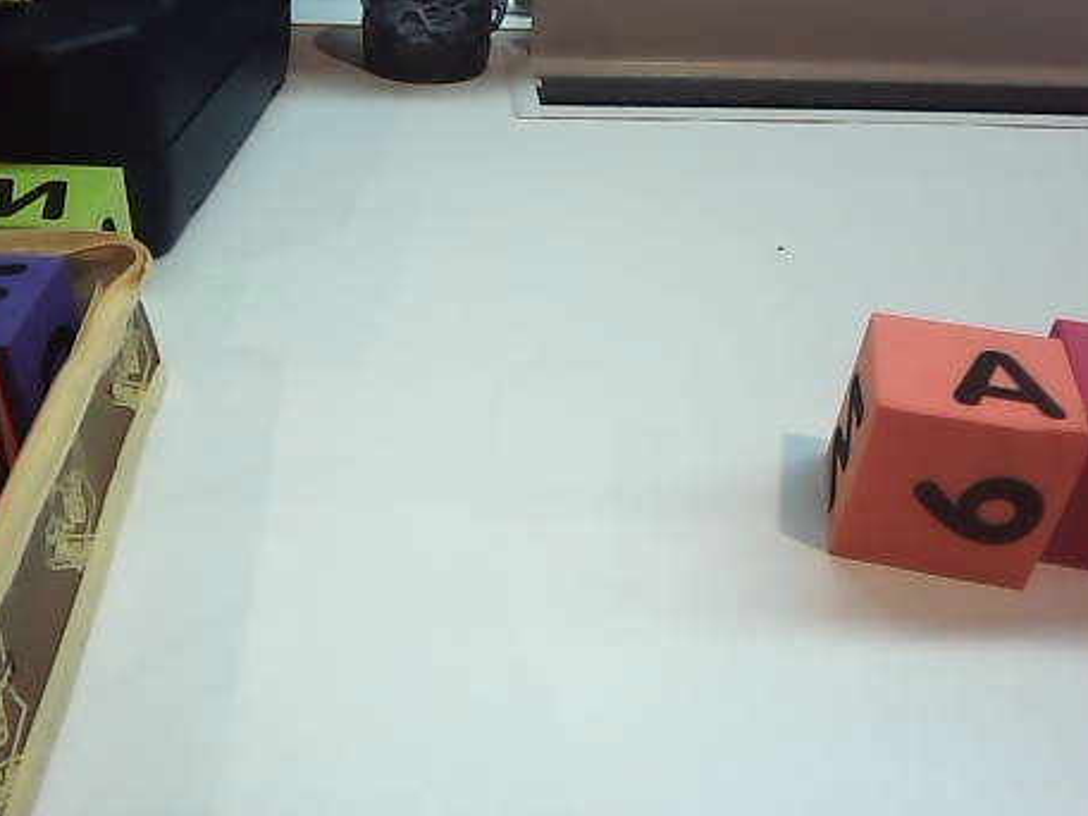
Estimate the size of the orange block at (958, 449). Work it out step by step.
Physical size ~ 7.0 cm
Edges: (936, 574), (980, 327)
Apparent size = sqrt((980 - 936)**2 + (574 - 327)**2) = 251 px
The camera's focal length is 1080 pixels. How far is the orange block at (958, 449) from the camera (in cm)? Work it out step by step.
Depth = focal length * physical size / apparent size = 1080 * 7.0 / 251 = 30.1 cm
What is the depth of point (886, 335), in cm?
30.3
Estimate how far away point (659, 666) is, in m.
0.272
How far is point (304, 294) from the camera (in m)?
0.422
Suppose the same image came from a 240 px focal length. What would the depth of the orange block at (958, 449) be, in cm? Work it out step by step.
Depth = focal length * physical size / apparent size = 240 * 7.0 / 251 = 6.7 cm
